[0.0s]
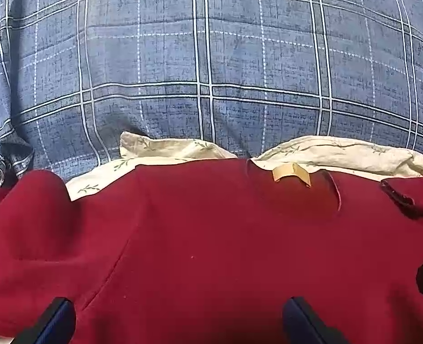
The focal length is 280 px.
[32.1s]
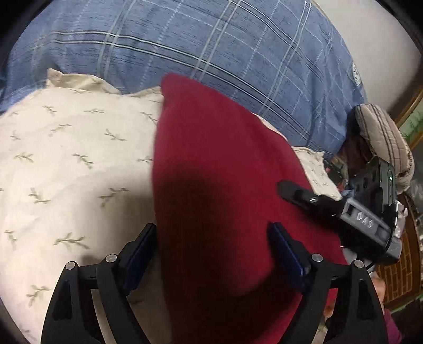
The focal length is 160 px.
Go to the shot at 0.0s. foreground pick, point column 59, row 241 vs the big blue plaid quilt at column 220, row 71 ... Point column 59, row 241.
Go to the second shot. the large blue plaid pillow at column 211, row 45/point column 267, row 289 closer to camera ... Point column 267, row 289.
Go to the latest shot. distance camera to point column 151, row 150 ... 164 mm.
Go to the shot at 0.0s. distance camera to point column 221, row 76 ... 334 mm.
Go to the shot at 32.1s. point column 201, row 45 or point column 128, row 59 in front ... Point column 128, row 59.
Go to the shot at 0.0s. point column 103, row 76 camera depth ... 326 mm.
